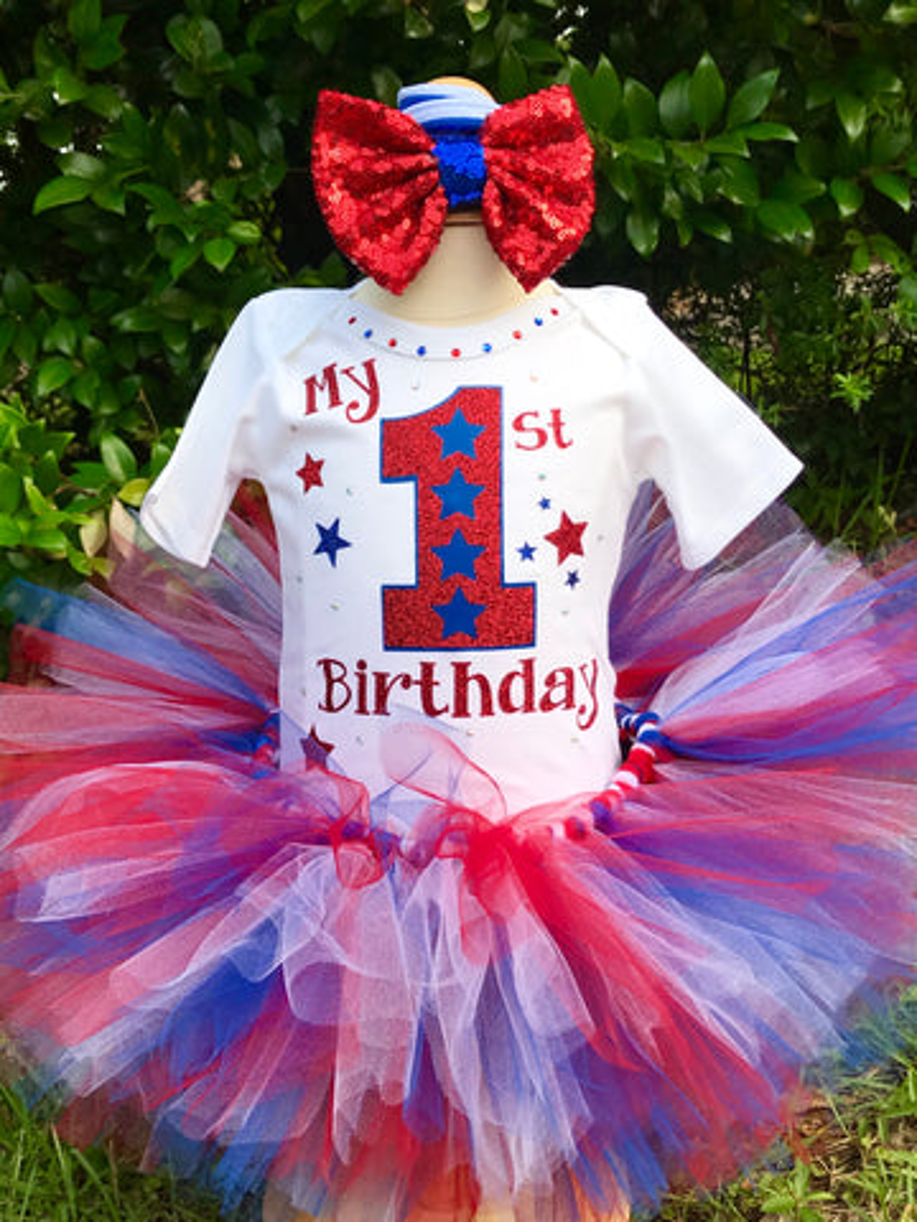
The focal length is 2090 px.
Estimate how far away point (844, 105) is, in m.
1.24
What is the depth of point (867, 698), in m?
0.95
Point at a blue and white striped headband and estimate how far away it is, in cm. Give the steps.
Position in the image: (452, 133)
Endpoints: (434, 82), (475, 202)
Apparent span = sqrt((475 - 434)**2 + (202 - 82)**2) = 127 px
Physical span ~ 5.4 cm
Distance from the camera = focal length * physical span / apparent span = 2090 * 5.4 / 127 = 88.9 cm
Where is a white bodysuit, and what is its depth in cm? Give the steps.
Position in the image: (459, 512)
Endpoints: (149, 528), (796, 472)
Apparent span = sqrt((796 - 149)**2 + (528 - 472)**2) = 649 px
Physical span ~ 28.4 cm
Distance from the camera = focal length * physical span / apparent span = 2090 * 28.4 / 649 = 91.5 cm
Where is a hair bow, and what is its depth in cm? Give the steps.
Position in the image: (444, 174)
Endpoints: (314, 182), (592, 184)
Apparent span = sqrt((592 - 314)**2 + (184 - 182)**2) = 278 px
Physical span ~ 11.9 cm
Distance from the camera = focal length * physical span / apparent span = 2090 * 11.9 / 278 = 89.5 cm
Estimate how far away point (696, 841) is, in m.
0.88
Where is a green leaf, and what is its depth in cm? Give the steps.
Position in the image: (706, 92)
Endpoints: (706, 52), (706, 131)
Apparent span = 131 - 52 = 79 px
Physical span ~ 4.5 cm
Distance from the camera = focal length * physical span / apparent span = 2090 * 4.5 / 79 = 119.1 cm
